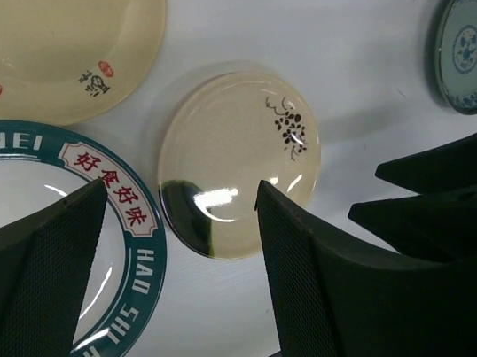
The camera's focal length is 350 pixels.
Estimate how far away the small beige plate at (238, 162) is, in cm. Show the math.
True size ≈ 15.2 cm
Opposite edges: (170, 226), (301, 97)
Size in the image = √((301 - 170)² + (226 - 97)²) = 184 px
Distance from the camera = focal length × true size / size in the image = 350 × 15.2 / 184 = 28.9 cm
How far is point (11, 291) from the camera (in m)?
0.072
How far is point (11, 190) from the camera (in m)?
0.215
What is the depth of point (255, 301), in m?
0.325
